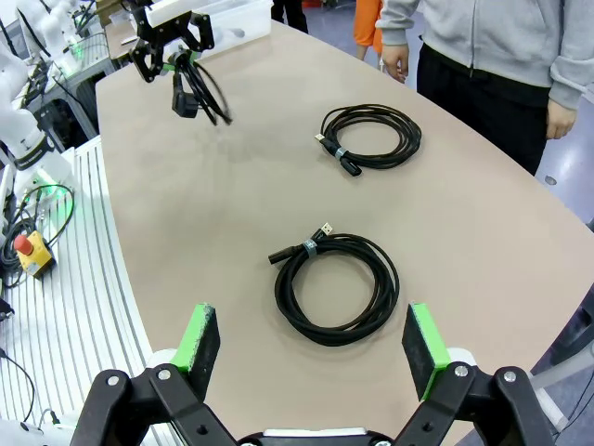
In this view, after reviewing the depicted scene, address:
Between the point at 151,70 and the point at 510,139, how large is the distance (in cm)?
73.2

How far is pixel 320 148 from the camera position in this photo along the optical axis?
52.0 cm

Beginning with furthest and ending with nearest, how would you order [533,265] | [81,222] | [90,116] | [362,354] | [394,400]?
[90,116], [81,222], [533,265], [362,354], [394,400]

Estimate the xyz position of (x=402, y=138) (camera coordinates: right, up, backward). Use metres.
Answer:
(0.167, 0.154, -0.511)

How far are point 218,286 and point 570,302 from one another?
1.486 ft

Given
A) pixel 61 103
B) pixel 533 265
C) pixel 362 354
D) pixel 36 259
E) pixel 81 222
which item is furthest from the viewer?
pixel 61 103

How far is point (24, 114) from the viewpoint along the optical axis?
0.616m

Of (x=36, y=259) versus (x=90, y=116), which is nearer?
(x=36, y=259)

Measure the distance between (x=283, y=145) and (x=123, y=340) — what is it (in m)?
0.440

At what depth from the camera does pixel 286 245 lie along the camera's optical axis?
419 millimetres

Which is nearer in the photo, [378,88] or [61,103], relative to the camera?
[378,88]

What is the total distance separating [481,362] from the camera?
0.303m

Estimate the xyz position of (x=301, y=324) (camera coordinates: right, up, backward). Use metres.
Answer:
(0.002, -0.094, -0.336)

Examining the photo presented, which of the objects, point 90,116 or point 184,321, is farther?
point 90,116

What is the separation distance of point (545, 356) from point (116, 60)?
8.671ft

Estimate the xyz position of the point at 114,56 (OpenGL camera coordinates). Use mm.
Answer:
(-1015, 971, -1449)

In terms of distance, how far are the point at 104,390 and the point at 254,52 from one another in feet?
2.844

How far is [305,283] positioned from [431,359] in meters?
0.284

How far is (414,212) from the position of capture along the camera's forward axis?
428mm

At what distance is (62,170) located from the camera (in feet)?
2.572

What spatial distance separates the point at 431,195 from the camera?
1.448ft

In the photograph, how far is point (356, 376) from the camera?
0.316 m

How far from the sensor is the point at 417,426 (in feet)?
0.244
